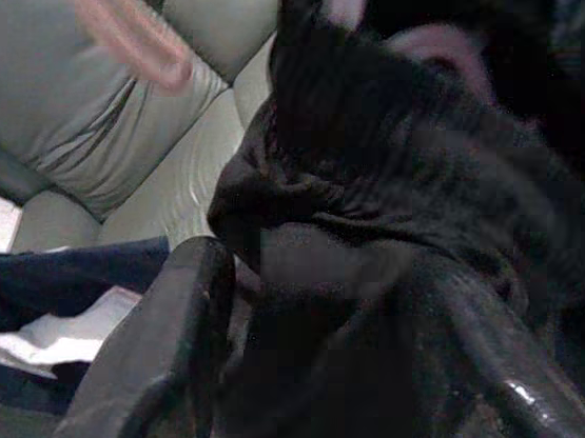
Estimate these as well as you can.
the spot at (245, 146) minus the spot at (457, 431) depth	41 millimeters.
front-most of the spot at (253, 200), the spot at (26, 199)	The spot at (253, 200).
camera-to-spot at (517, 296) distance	93 millimeters.
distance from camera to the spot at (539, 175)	95 millimeters.
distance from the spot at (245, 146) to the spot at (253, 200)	15 millimeters.
